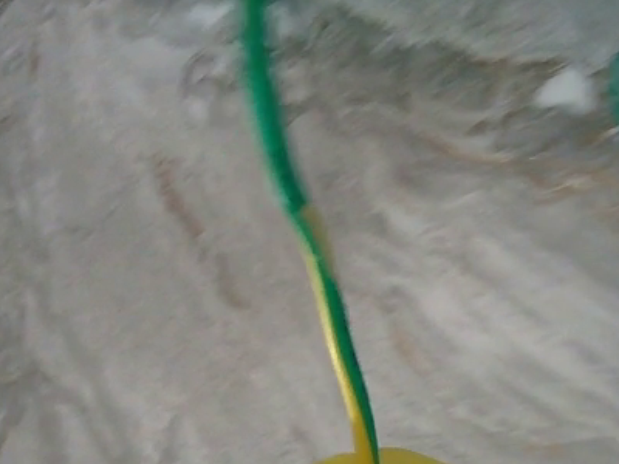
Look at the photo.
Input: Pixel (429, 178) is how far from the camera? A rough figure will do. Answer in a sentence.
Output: The picture puts pixel (429, 178) at a depth of 9 in.
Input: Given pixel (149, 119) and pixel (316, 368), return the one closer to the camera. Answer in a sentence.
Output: Between pixel (149, 119) and pixel (316, 368), the lens is nearest to pixel (316, 368).
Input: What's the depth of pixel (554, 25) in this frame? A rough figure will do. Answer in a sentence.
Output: Relative to the camera, pixel (554, 25) sits at a depth of 9 in.
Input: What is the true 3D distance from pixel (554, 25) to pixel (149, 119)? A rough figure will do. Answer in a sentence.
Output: The straight-line distance between pixel (554, 25) and pixel (149, 119) is 9 in.
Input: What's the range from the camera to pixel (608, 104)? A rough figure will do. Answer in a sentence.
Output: In this image, the depth of pixel (608, 104) is roughly 8 in.
